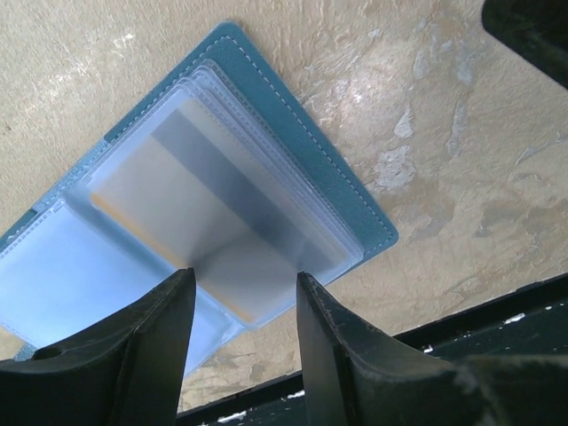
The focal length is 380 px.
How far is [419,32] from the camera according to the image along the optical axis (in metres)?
0.123

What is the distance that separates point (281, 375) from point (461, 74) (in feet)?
0.545

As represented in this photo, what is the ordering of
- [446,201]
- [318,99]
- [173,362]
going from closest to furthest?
1. [173,362]
2. [318,99]
3. [446,201]

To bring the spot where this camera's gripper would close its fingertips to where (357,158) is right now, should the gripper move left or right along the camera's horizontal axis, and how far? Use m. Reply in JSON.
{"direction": "right", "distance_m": 0.042}

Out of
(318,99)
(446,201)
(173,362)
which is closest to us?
(173,362)

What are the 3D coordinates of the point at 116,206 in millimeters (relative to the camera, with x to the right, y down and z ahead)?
(-61, -2, 136)

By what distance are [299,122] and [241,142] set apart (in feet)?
0.069

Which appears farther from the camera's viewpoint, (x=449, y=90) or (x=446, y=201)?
(x=446, y=201)

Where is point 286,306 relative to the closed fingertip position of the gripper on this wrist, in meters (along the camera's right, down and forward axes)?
(0.016, 0.016, 0.022)

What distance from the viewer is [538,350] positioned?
202mm

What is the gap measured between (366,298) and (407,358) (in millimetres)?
113

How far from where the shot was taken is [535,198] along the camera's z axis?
0.519 feet

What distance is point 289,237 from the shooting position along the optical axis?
15.1cm

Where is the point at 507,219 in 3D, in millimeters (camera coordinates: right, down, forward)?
(93, 3, 163)

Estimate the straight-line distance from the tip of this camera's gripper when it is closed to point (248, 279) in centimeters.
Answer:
1.0

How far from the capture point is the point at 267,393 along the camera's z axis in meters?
0.212

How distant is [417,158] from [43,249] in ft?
0.481

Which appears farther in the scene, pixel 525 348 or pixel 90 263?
pixel 525 348

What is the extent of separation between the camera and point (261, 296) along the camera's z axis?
0.163m

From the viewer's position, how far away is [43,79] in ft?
0.396

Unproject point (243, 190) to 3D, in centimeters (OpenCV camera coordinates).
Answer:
(-1.5, -0.8, 13.9)

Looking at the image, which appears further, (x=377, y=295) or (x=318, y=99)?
(x=377, y=295)

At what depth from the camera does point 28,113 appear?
0.126m

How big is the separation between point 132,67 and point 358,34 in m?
0.073

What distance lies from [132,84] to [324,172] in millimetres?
73

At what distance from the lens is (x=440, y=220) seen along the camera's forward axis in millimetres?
161

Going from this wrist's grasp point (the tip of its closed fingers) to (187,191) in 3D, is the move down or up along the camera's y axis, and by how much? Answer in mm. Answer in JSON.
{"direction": "up", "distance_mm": 33}
